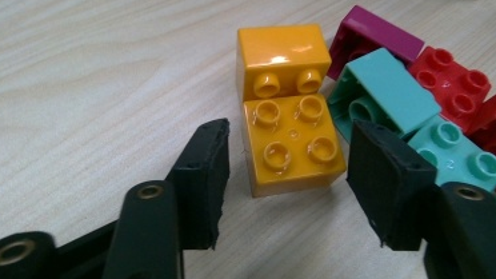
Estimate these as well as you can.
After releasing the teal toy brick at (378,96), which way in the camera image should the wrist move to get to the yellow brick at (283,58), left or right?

left

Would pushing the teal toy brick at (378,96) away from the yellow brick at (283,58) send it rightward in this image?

yes

